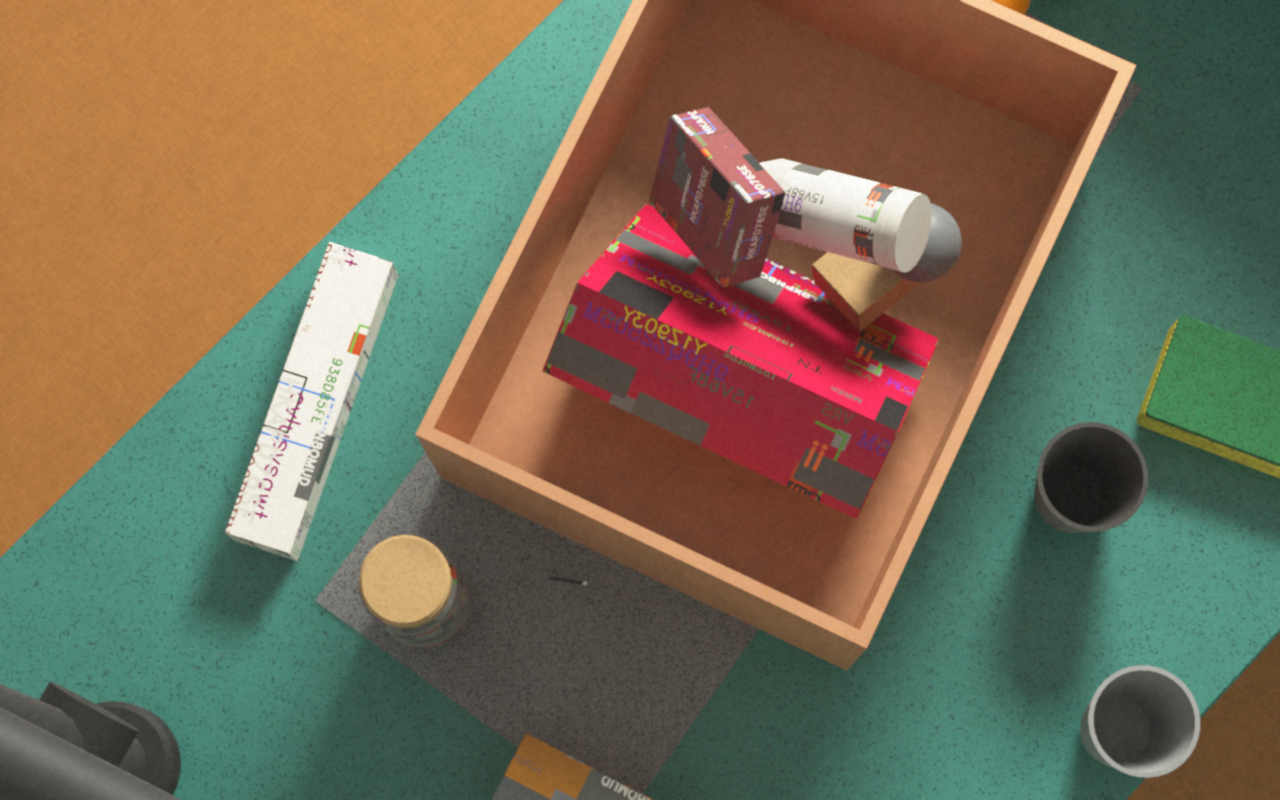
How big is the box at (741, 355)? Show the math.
Real size ≈ 21.4 cm
Opposite edges: (579, 280), (898, 429)
Size in pixels = √((898 − 579)² + (429 − 280)²) = 352 px
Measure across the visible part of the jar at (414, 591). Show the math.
Real size ≈ 5.9 cm
Opposite edges: (381, 625), (449, 557)
Size in pixels = √((449 − 381)² + (625 − 557)²) = 96 px
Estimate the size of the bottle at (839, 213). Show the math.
Real size ≈ 9.1 cm
Opposite edges: (784, 200), (928, 236)
Size in pixels = √((928 − 784)² + (236 − 200)²) = 148 px
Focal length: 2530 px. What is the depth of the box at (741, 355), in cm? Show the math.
Depth = focal length × real size ÷ size in pixels = 2530 × 21.4 ÷ 352 = 153.8 cm
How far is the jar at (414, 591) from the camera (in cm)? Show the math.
Depth = focal length × real size ÷ size in pixels = 2530 × 5.9 ÷ 96 = 155.5 cm
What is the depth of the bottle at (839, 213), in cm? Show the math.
Depth = focal length × real size ÷ size in pixels = 2530 × 9.1 ÷ 148 = 155.6 cm
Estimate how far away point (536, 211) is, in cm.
155.7
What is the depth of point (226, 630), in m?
1.684
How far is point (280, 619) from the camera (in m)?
1.685
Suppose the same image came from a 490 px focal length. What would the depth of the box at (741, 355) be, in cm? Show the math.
Depth = focal length × real size ÷ size in pixels = 490 × 21.4 ÷ 352 = 29.8 cm
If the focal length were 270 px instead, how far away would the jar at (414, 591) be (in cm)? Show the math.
Depth = focal length × real size ÷ size in pixels = 270 × 5.9 ÷ 96 = 16.6 cm
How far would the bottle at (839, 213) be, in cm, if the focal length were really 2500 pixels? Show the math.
Depth = focal length × real size ÷ size in pixels = 2500 × 9.1 ÷ 148 = 153.7 cm
